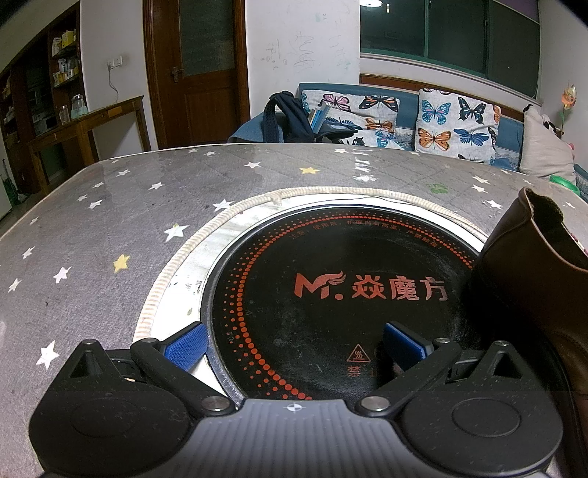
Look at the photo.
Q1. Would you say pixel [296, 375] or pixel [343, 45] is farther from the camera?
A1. Pixel [343, 45] is the farther one.

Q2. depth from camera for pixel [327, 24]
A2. Maybe 129.1cm.

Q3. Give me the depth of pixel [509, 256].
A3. Somewhere near 13.1cm.

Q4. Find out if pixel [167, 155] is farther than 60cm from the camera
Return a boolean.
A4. False

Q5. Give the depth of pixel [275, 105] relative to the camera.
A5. It's roughly 101.6cm from the lens.

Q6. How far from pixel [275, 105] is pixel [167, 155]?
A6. Straight line: 74.8cm.

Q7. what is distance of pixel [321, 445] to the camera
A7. Maybe 4.5cm.

